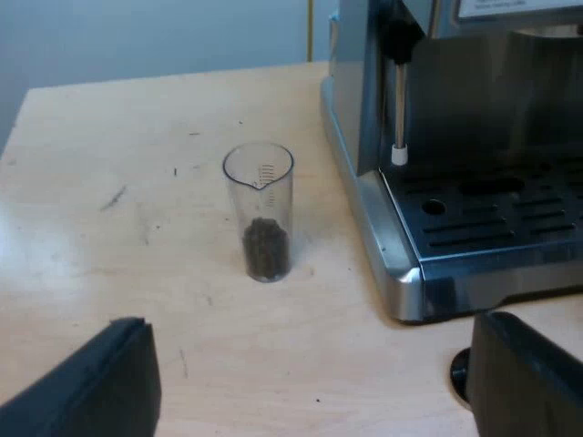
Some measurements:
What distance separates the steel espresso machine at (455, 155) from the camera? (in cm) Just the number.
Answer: 48.2
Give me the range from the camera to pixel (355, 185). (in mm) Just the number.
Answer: 477
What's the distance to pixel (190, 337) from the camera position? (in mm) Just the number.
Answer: 427
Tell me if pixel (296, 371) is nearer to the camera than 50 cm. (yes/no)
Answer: yes
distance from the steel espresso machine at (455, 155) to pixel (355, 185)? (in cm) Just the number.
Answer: 9.1
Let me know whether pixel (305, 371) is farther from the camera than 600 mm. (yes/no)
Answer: no
